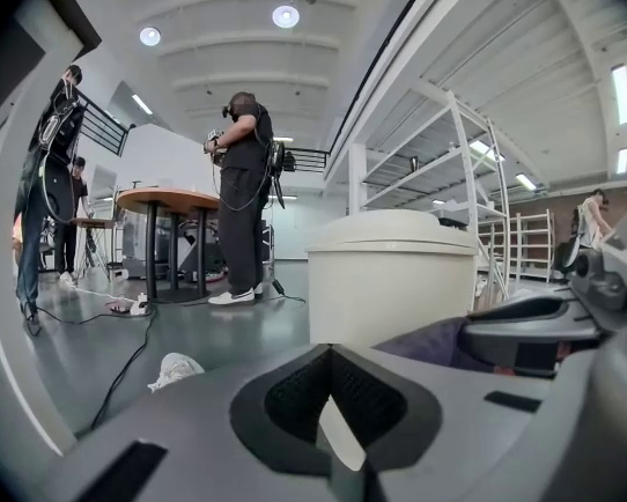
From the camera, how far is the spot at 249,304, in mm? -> 1168
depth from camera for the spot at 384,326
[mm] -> 158
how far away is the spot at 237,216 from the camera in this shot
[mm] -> 1082
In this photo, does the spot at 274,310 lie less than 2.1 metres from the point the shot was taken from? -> yes
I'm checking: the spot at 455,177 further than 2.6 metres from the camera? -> no
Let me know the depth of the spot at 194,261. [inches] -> 71.5
